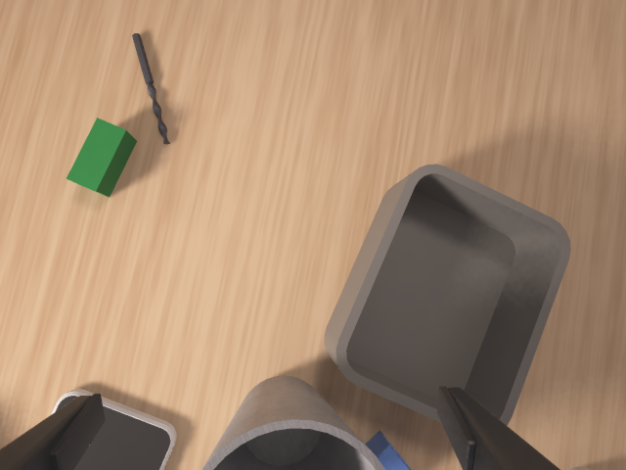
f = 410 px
Input: Is the block near column 386, row 452 left or right of the gripper, and by how much?
(A) 57 mm left (B) 57 mm right
Output: (B)
Input: What's the left-right and up-down distance between where the gripper is pointing and the block near column 102, row 158?
(A) 107 mm right / 59 mm up (B) 107 mm left / 59 mm down (C) 107 mm right / 59 mm down (D) 107 mm left / 59 mm up
Output: (D)
Input: Left or right: where is the tray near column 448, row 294 relative to the jaws?
(A) left (B) right
Output: (B)
Input: At what distance from the camera does the cup appear?
(A) 461 mm (B) 252 mm
Output: (B)
Input: Which way and how far, on each of its three axes, should the hand travel to reach the drill bit?
(A) 87 mm left / 102 mm down / 177 mm forward (B) 87 mm left / 102 mm up / 177 mm forward (C) 87 mm right / 102 mm down / 177 mm forward (D) 87 mm right / 102 mm up / 177 mm forward
Output: (B)
